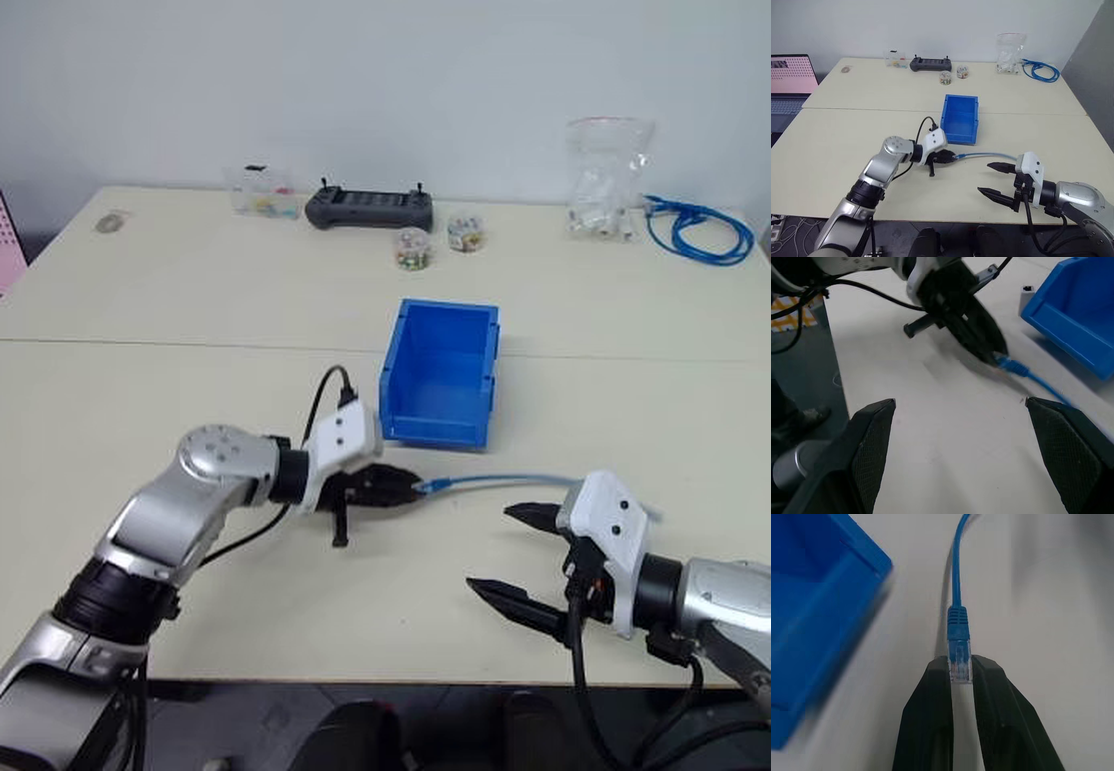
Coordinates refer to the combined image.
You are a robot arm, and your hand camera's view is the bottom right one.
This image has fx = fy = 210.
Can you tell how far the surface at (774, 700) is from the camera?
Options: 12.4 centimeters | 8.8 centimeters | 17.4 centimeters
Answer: 8.8 centimeters
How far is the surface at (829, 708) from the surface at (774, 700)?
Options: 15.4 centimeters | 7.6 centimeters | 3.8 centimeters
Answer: 3.8 centimeters
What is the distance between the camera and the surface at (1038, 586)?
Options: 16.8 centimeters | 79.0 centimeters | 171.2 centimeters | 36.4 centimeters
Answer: 16.8 centimeters
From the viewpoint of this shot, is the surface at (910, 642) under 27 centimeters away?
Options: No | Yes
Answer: Yes
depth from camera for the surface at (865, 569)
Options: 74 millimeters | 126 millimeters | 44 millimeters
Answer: 126 millimeters
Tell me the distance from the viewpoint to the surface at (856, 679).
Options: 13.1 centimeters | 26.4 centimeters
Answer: 13.1 centimeters
